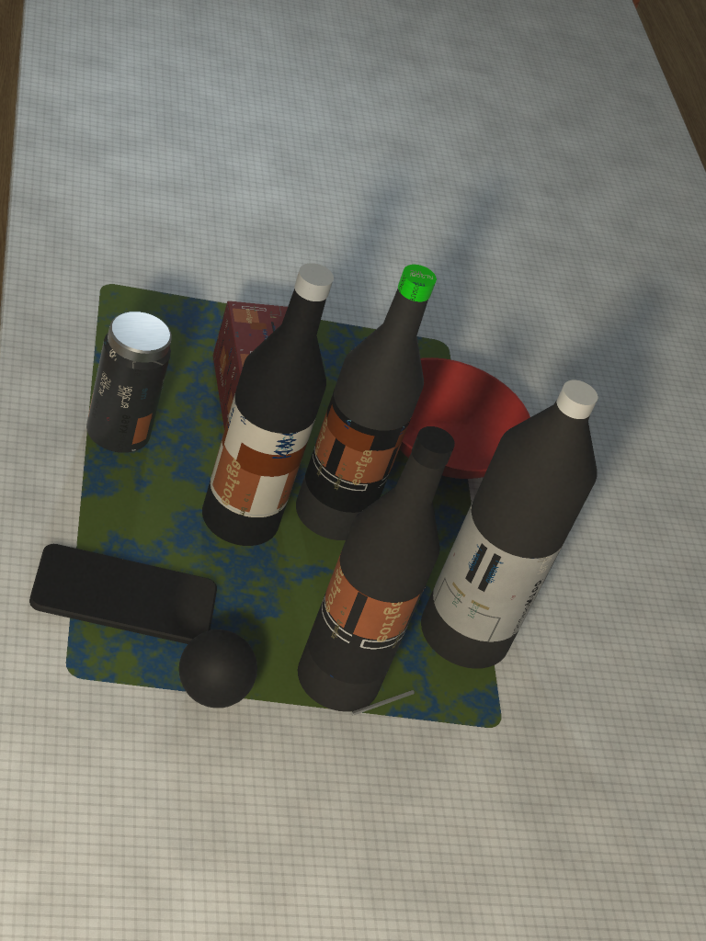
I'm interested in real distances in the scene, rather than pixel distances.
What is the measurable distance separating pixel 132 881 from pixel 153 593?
0.951 ft

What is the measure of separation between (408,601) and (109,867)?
31.9cm

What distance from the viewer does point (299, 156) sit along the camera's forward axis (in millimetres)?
2055

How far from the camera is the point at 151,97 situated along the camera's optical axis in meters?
2.061

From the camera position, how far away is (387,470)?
1.554 meters

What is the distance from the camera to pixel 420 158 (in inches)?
83.66

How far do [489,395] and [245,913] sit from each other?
682 mm

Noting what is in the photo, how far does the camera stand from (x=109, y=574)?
1.482 metres

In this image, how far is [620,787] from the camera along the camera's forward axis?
4.832ft

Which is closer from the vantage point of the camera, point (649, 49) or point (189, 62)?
point (189, 62)

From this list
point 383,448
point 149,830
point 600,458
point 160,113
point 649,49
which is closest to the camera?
point 149,830

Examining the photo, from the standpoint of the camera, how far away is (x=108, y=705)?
139.1 cm

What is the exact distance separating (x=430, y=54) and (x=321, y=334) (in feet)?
2.250

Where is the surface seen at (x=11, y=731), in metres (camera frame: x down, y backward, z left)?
(0.213, -1.348, 0.279)

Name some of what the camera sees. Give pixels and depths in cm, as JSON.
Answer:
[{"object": "jar", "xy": [129, 381], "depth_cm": 153.4}]

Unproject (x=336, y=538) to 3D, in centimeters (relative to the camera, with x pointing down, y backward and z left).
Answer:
(6.6, -159.8, 1.6)

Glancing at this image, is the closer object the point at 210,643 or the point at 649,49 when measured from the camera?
the point at 210,643

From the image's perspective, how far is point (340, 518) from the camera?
5.177 ft
